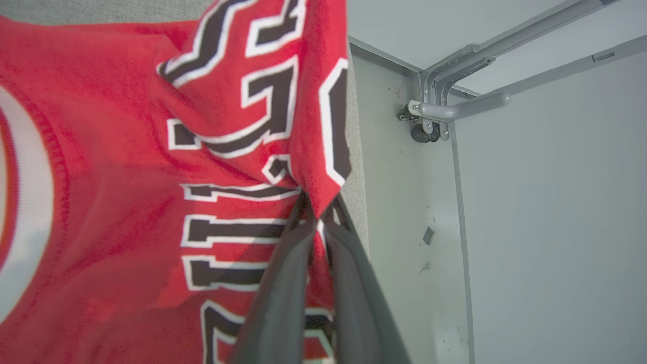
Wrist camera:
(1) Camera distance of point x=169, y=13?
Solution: Around 15.6 cm
